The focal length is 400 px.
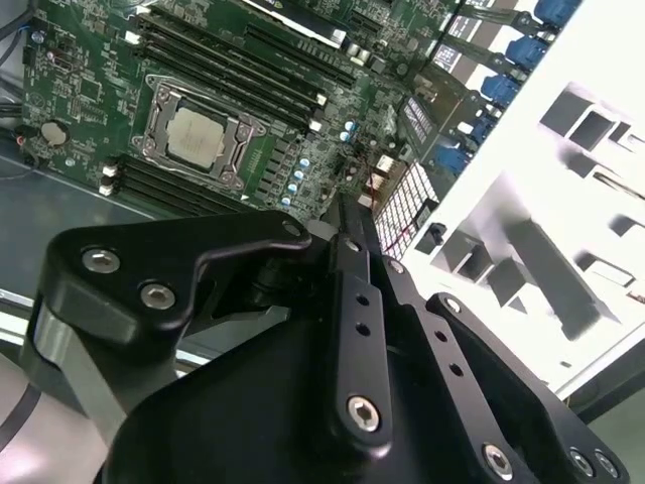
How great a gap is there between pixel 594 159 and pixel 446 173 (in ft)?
0.700

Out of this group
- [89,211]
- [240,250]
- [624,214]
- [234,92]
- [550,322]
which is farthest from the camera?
[550,322]

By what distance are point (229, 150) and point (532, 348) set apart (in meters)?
0.426

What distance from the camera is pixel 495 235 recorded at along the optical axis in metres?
0.398

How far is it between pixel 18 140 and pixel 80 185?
0.192ft

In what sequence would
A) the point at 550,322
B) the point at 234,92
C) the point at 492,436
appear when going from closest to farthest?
the point at 492,436
the point at 234,92
the point at 550,322

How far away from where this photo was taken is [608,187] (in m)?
0.364

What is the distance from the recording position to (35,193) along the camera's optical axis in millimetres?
338

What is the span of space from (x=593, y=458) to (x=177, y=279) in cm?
9.1

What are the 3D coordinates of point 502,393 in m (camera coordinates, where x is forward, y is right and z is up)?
(0.099, 0.045, -0.039)

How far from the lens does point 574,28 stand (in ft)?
0.513

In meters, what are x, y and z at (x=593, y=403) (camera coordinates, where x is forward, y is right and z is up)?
(1.812, 1.250, -0.757)

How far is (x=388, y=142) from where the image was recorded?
1.109 ft

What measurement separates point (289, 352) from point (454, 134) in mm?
182

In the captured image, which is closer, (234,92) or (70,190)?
(234,92)

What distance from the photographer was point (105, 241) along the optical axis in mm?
78

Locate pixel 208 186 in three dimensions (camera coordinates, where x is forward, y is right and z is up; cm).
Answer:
(36.6, -10.4, 4.9)

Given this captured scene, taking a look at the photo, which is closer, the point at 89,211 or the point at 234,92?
the point at 234,92

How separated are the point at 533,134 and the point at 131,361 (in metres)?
0.367

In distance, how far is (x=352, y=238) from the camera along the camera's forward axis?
0.422ft

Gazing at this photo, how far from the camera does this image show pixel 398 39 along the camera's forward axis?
0.296 m

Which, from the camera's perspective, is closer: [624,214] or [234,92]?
[234,92]

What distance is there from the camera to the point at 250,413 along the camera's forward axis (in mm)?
64
